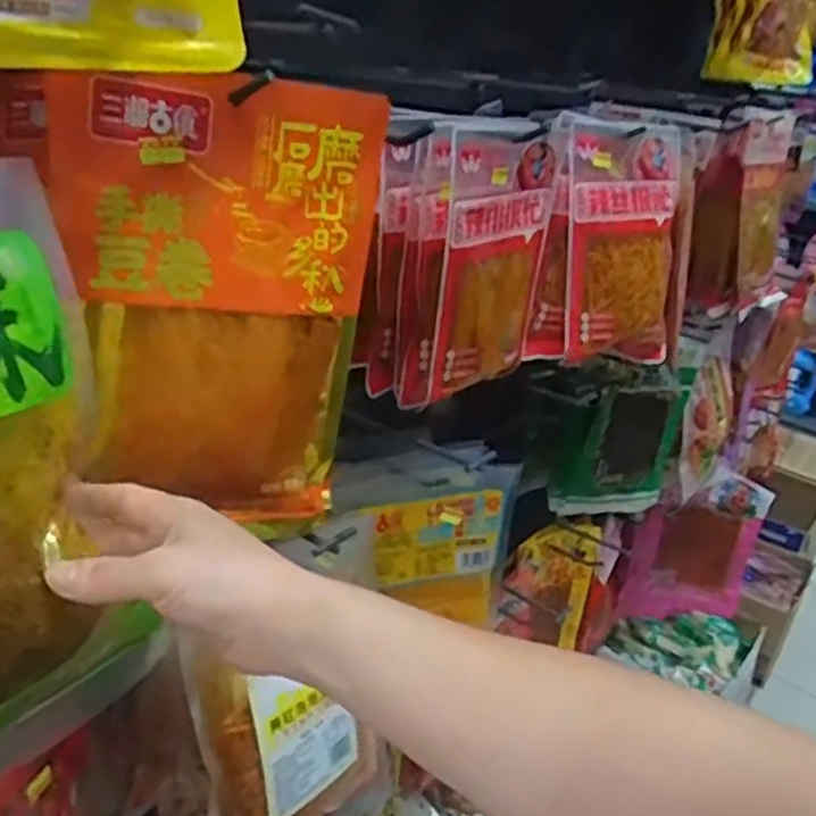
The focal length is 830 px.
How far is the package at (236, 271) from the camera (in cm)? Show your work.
Endpoints: (239, 73), (239, 522)
True span ≈ 24.6 cm
Apparent span = 522 - 73 = 449 px
Depth = focal length · true span / apparent span = 830 · 24.6 / 449 = 45.5 cm
